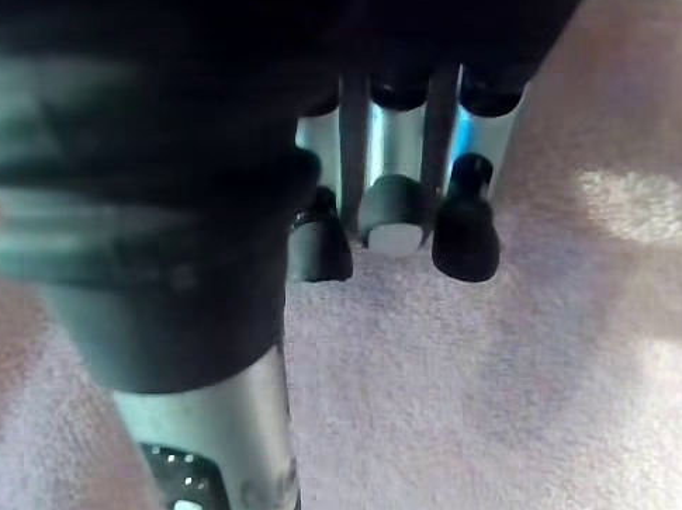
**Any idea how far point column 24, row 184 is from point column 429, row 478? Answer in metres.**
approximately 0.144 metres

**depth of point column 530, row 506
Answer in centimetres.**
approximately 14.2 centimetres

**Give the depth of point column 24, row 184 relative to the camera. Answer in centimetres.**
approximately 4.7 centimetres

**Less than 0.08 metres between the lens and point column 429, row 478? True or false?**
false

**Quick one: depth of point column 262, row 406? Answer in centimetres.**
approximately 6.8 centimetres

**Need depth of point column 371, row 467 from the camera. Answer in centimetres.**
approximately 14.4 centimetres

